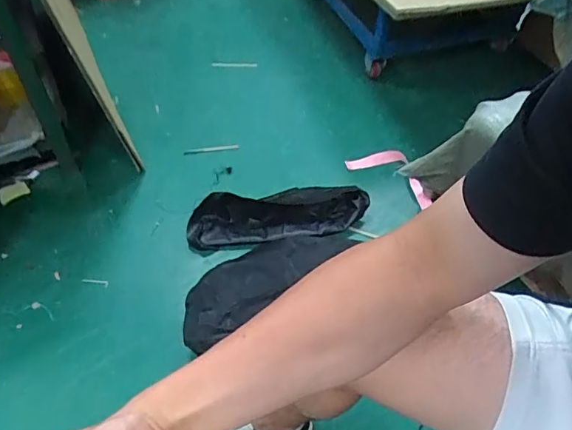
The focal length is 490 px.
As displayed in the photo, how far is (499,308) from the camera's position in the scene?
461 millimetres

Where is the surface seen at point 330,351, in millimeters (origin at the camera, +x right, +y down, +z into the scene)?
(35, 108, 385)

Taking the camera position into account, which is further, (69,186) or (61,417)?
(69,186)

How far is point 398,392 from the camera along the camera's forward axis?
0.458 m

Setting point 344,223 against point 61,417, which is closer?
point 61,417

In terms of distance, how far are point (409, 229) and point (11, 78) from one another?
1.225 m

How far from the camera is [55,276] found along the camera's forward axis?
108.0cm

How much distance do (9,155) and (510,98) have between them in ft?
3.775

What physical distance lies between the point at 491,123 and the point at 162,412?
739 millimetres

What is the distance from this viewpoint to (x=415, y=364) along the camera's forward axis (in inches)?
17.24

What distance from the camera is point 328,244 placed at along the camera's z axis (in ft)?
3.659

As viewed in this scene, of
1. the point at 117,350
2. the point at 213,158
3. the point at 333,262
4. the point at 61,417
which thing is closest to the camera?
the point at 333,262

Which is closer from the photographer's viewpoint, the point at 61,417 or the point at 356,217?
the point at 61,417

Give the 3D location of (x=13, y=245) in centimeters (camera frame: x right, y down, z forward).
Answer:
(-63.5, 7.1, 112.3)

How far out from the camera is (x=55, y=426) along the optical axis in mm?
886

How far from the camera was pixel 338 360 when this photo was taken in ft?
1.266

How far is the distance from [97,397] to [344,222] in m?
0.639

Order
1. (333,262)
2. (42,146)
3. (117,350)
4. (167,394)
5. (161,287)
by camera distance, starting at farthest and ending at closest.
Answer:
(42,146) → (161,287) → (117,350) → (333,262) → (167,394)

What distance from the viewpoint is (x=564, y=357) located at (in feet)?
1.454

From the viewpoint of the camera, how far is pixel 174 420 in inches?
13.86

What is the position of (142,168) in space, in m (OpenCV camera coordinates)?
(-0.391, -0.126, 1.317)

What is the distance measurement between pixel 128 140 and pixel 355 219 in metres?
0.617

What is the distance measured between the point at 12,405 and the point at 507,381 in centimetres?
87.2
